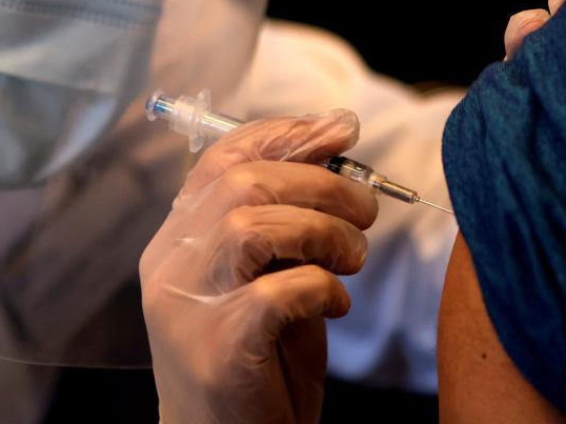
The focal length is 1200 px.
[INFO] the syringe at <218, 125> breadth: 1.9 centimetres
[INFO] the syringe at <218, 125> actual length: 11.5 centimetres
[INFO] the syringe at <218, 125> range from camera: 43.0 centimetres
